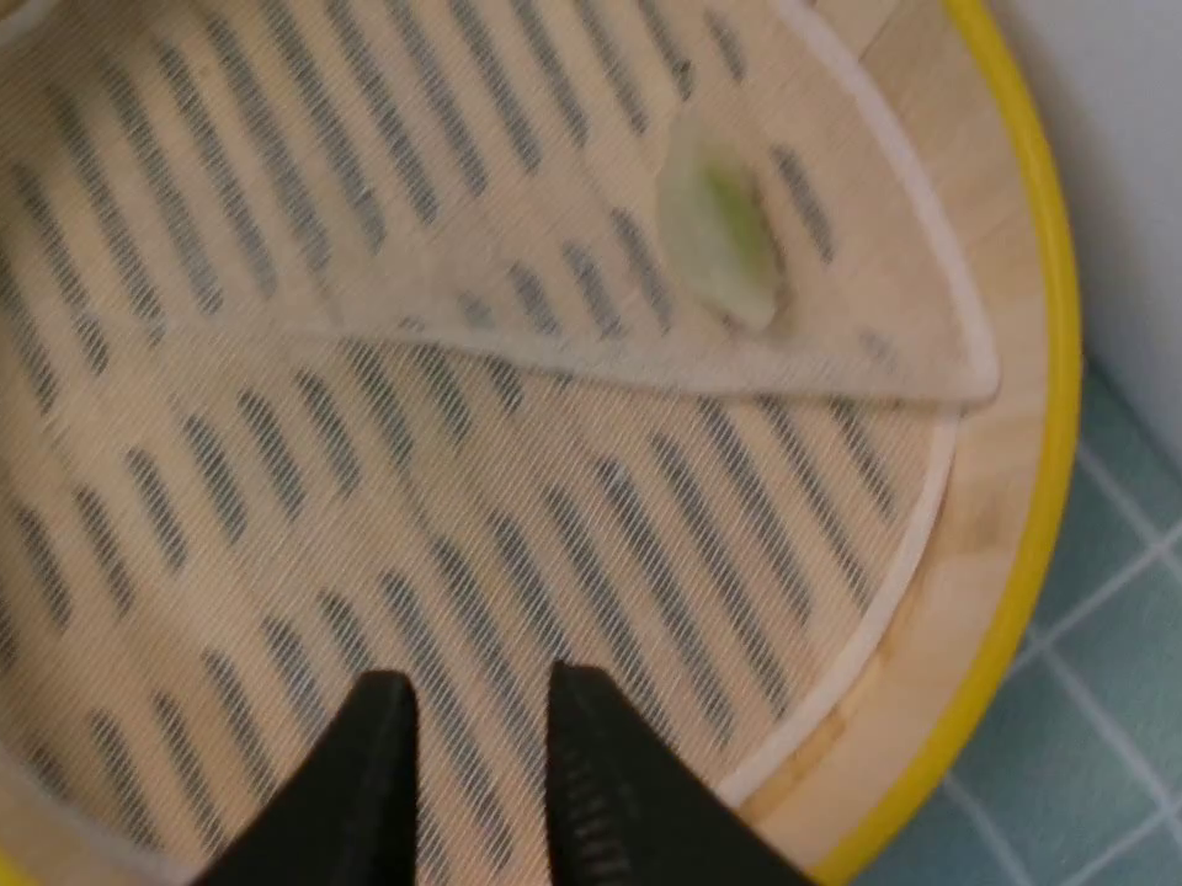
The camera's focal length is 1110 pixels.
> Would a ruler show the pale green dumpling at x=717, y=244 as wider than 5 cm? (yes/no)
no
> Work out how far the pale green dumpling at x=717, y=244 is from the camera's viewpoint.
26 cm
